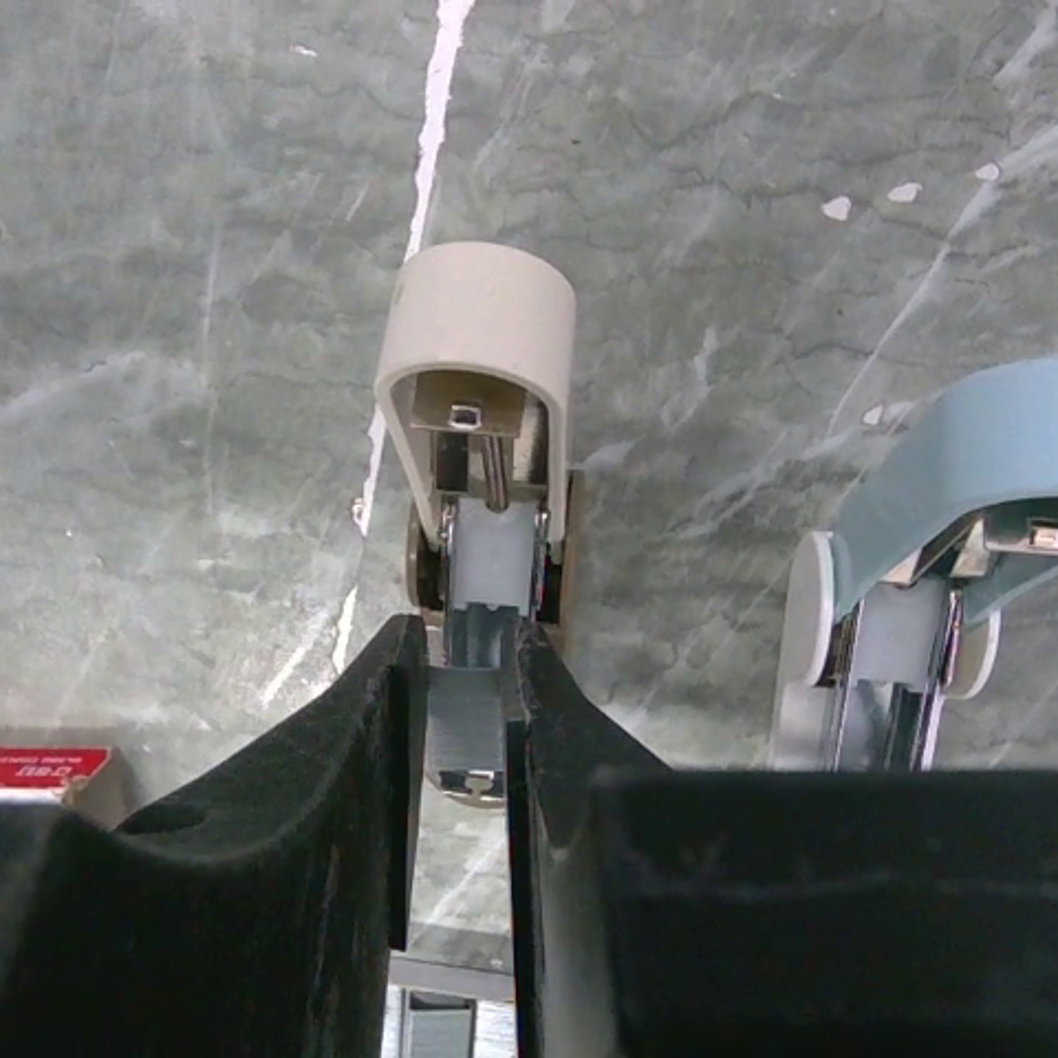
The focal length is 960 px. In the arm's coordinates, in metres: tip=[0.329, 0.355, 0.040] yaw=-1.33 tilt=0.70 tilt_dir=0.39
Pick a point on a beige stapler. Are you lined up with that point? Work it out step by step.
Beige stapler: at (481, 353)
Going straight down, the gripper lands at: (472, 636)
Error right in the picture ≈ 0.009 m
Error up in the picture ≈ 0.045 m
Picture right, in the arm's axes = (cos(yaw), sin(yaw)) = (cos(-1.33), sin(-1.33)) = (0.238, -0.971)
Picture up, in the arm's axes = (-sin(yaw), cos(yaw)) = (0.971, 0.238)
Move = error right × picture right + error up × picture up = 0.009 × (0.238, -0.971) + 0.045 × (0.971, 0.238) = (0.046, 0.002) m
Target = tip + move = (0.329, 0.355) + (0.046, 0.002) = (0.375, 0.357) m
Distance to move = √(0.046² + 0.002²) = 0.046 m
Lined up (within 0.02 m)? 0.046 ≥ 0.02, so no
